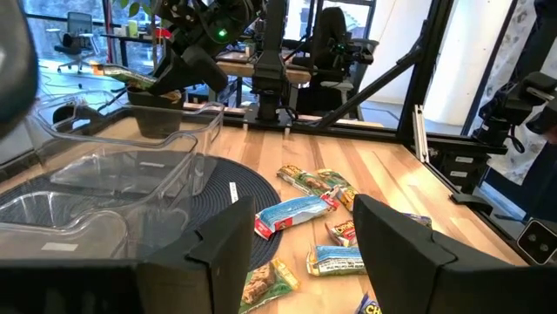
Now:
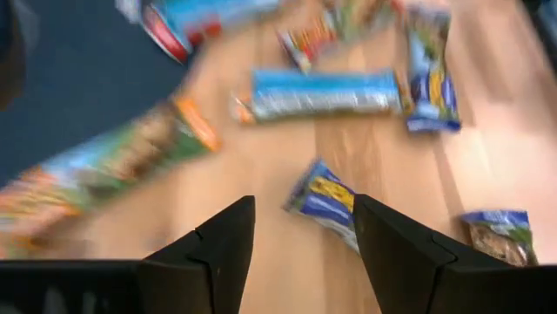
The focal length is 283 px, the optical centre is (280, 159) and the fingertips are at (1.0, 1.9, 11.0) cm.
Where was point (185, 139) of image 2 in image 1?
[280, 281]
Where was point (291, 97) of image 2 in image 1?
[341, 258]
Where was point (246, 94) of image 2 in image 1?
[313, 257]
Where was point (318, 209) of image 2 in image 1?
out of view
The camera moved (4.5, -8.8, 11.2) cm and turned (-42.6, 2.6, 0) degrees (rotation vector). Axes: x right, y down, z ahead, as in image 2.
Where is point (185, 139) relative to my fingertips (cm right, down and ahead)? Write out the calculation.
In image 1: (280, 281)
Lens distortion: small
Corrected for the turn = (280, 281) rotated by (42.6, -2.6, 0) degrees = (267, 60)
Shift in x = 267 − 185 = 82 px
Pixels from centre = 267 − 280 = -13 px
Depth = (focal length × move right − pixels from centre × move ahead) / shift = (283 × 4.5 − (-13) × 11.2) / 82 = (1273.5 − (-145.6)) / 82 = 1419.1 / 82 = 17.3 cm
Right of the camera = (x − centre x) × depth / focal length = (185 − 280) × 17.3 / 283 = -5.8 cm
Down from the camera = (y − centre y) × depth / focal length = (139 − 159) × 17.3 / 283 = -1.2 cm
From the fingertips = (right, down, depth) − fingertips = (-5.8, -1.2, 17.3) − (1.0, 1.9, 11.0) = (-6.8, -3.1, 6.3) cm
Between the fingers? no
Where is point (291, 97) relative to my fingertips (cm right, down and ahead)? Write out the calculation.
In image 1: (341, 258)
Lens distortion: small
Corrected for the turn = (341, 258) rotated by (42.6, -2.6, 0) degrees = (329, 37)
Shift in y = 37 − 97 = -60 px
Pixels from centre = 37 − 159 = -122 px
Depth = (focal length × move down − pixels from centre × move ahead) / shift = (283 × (-8.8) − (-122) × 11.2) / (-60) = (-2490.4 − (-1366.4)) / (-60) = -1124 / (-60) = 18.7 cm
Right of the camera = (x − centre x) × depth / focal length = (291 − 280) × 18.7 / 283 = 0.7 cm
Down from the camera = (y − centre y) × depth / focal length = (97 − 159) × 18.7 / 283 = -4.1 cm
From the fingertips = (right, down, depth) − fingertips = (0.7, -4.1, 18.7) − (1.0, 1.9, 11.0) = (-0.3, -6.0, 7.7) cm
Between the fingers? no
